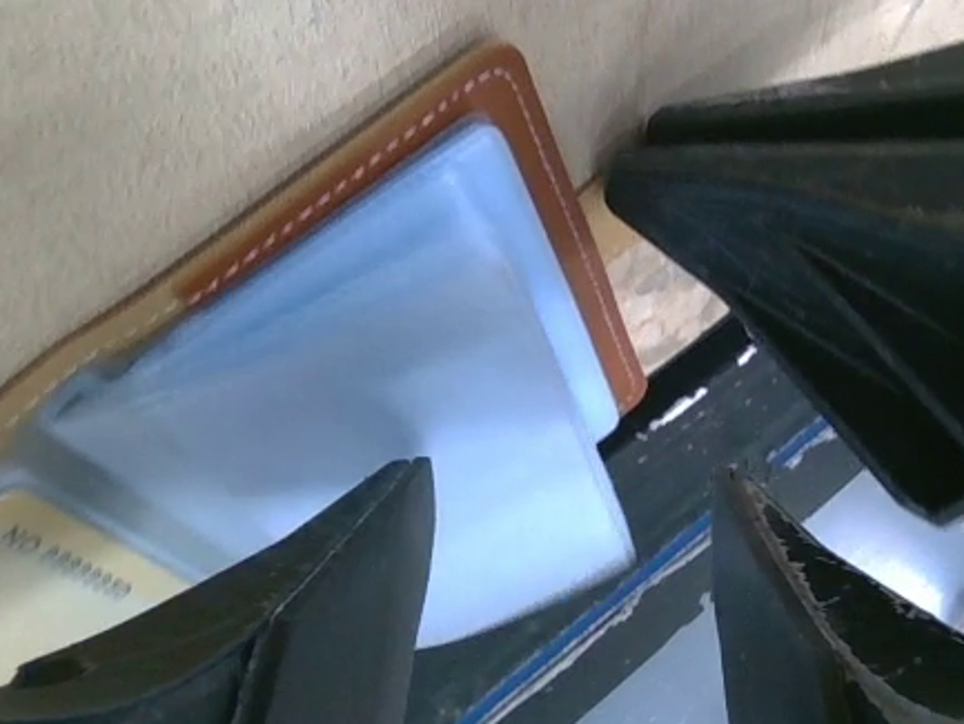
To line up with the pale grey-blue credit card at pixel (377, 321), should the gripper sidestep left or right?
Answer: Left.
Is it true that advancing the gripper 3 cm would make its fingertips undershoot the pale grey-blue credit card at pixel (377, 321)? Answer yes or no.
Answer: No.
